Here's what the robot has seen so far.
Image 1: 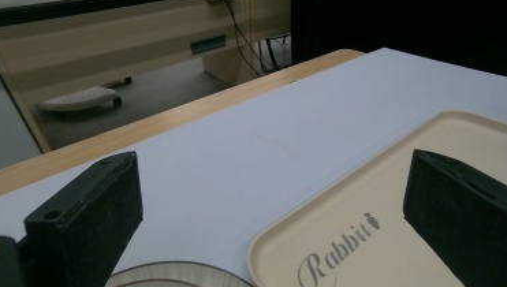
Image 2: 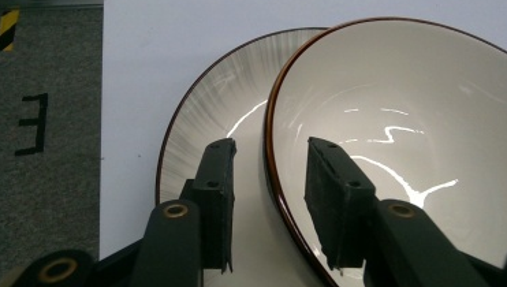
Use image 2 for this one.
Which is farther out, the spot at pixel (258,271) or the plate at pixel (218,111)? plate at pixel (218,111)
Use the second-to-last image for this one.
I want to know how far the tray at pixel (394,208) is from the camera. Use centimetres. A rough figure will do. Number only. 29
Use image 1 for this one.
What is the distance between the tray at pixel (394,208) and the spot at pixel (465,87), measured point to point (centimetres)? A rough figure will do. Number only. 35
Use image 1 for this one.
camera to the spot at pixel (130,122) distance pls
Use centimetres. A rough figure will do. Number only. 159
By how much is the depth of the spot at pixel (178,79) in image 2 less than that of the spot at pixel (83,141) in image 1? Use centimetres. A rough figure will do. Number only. 25
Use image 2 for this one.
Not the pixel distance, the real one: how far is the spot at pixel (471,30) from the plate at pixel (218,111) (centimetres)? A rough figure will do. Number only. 22
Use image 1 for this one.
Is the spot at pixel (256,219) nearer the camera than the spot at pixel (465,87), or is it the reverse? spot at pixel (256,219)
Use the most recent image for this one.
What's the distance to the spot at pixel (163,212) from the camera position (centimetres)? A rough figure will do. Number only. 7
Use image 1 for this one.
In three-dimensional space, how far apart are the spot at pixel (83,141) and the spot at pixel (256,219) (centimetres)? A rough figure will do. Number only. 30
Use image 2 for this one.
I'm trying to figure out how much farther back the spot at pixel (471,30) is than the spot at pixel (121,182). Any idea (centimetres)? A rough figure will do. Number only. 10
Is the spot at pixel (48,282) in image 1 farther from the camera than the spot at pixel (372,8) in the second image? no
